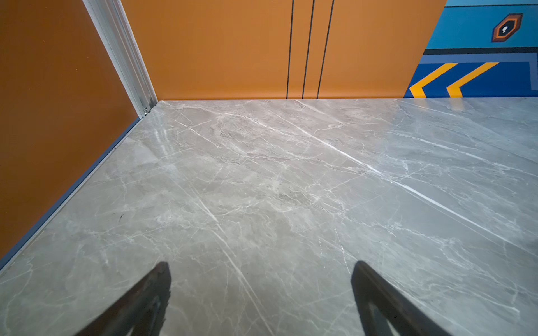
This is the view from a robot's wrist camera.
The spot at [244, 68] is 0.048 metres above the tabletop.
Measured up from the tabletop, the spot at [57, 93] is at 0.074 metres.
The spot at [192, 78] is 0.029 metres above the tabletop.
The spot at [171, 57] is 0.072 metres above the tabletop.
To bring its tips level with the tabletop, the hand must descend 0.079 metres.
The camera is 0.180 metres above the tabletop.
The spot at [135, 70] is 0.056 metres above the tabletop.
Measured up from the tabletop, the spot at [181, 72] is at 0.043 metres.
